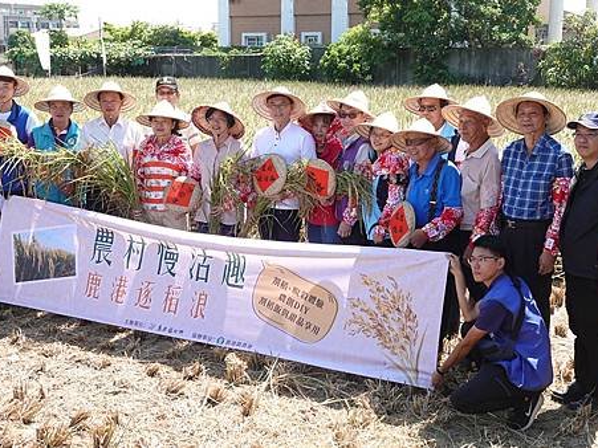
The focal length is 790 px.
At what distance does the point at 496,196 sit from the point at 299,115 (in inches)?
58.8

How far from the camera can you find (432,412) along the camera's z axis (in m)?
3.97

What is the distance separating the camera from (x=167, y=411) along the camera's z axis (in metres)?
3.95

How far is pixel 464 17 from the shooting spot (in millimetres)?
28128

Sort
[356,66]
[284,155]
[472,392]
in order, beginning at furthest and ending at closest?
[356,66] → [284,155] → [472,392]

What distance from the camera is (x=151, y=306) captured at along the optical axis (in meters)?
4.90

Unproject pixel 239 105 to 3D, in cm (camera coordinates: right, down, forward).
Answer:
(-105, -209, 1392)

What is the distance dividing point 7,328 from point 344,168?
2399 millimetres

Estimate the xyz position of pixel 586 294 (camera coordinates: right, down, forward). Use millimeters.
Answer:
(1407, 347, 3921)

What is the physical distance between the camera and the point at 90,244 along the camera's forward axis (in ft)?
16.8

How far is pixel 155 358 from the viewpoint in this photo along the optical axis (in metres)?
4.64

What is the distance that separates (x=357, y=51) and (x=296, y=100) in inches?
984

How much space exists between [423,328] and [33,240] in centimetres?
271

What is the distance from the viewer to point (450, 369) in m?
4.18

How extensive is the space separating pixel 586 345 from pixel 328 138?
208cm

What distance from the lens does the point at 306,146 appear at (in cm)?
496

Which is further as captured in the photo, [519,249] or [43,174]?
[43,174]

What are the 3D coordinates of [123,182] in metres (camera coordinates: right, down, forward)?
(-1.15, -0.27, 5.16)

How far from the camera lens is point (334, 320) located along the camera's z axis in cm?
442

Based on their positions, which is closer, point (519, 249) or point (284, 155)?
point (519, 249)

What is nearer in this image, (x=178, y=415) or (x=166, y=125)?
(x=178, y=415)

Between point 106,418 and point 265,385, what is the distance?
2.82ft

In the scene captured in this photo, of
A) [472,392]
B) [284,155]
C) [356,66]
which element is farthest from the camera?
[356,66]
